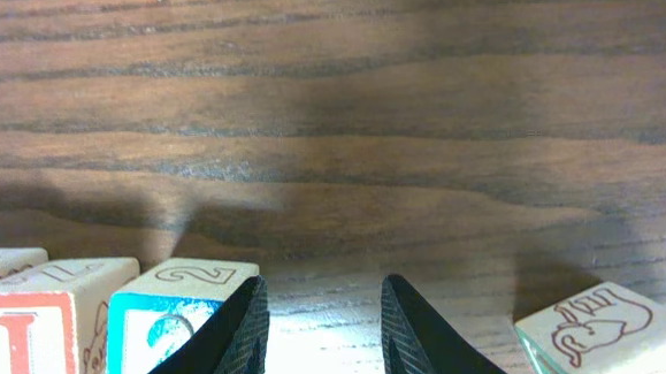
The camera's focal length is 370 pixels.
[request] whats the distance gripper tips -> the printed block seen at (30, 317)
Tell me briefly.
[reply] Approximately 6.9 cm.
